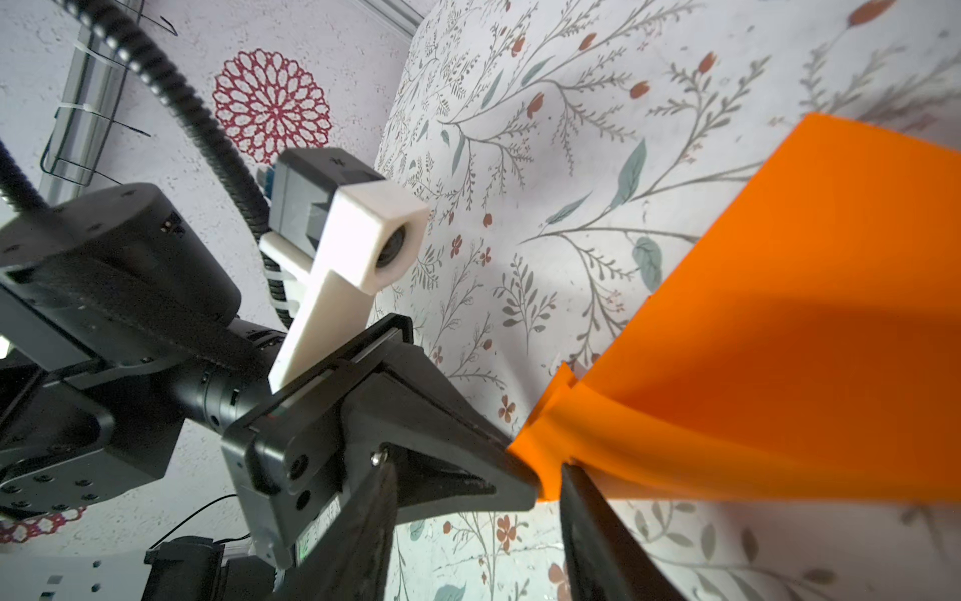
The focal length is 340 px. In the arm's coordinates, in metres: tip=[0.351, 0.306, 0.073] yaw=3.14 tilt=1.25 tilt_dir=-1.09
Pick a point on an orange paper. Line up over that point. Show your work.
Orange paper: pixel (776, 382)
Going straight down, the gripper lands at: (598, 487)
Offset right in the image ≈ 0.064 m
Offset up in the image ≈ 0.019 m
Image right, in the arm's axes = (cos(yaw), sin(yaw)) = (cos(3.14), sin(3.14)) = (-1.000, 0.002)
Image up, in the arm's axes = (-sin(yaw), cos(yaw)) = (-0.002, -1.000)
Move = offset right · image right + offset up · image up = 0.064 · (-1.000, 0.002) + 0.019 · (-0.002, -1.000) = (-0.064, -0.019) m
Goal = tip + move = (0.351, 0.306) + (-0.064, -0.019) = (0.287, 0.287) m
Length of the move = √((-0.064)² + (-0.019)²) = 0.067 m
Lined up before the move (within 0.02 m)? 0.067 ≥ 0.02, so no
